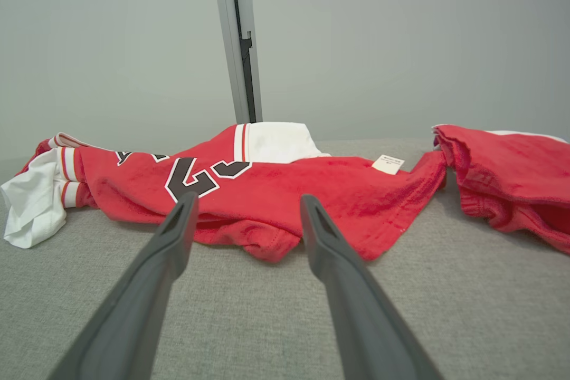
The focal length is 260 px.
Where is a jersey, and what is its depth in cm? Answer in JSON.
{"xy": [249, 170], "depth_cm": 25.5}
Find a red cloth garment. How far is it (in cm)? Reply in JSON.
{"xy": [524, 172], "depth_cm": 21.1}
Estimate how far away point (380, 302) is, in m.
0.06
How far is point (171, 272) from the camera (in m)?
0.08
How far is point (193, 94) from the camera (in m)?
0.68
